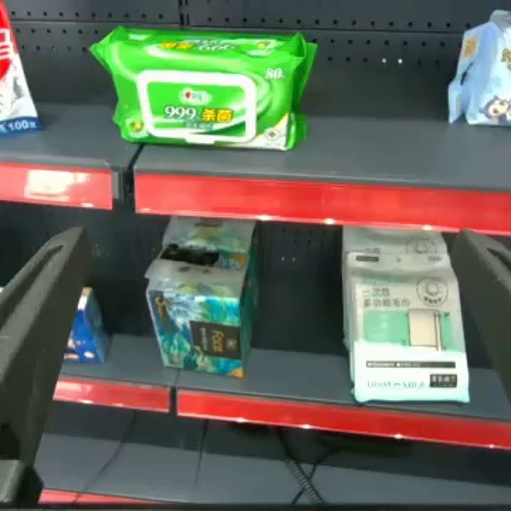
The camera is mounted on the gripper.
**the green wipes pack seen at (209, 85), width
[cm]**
Roughly 10.4 cm.

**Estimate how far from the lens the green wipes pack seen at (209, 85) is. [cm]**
Roughly 43.0 cm.

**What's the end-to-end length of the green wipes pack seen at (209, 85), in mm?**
Roughly 180 mm.

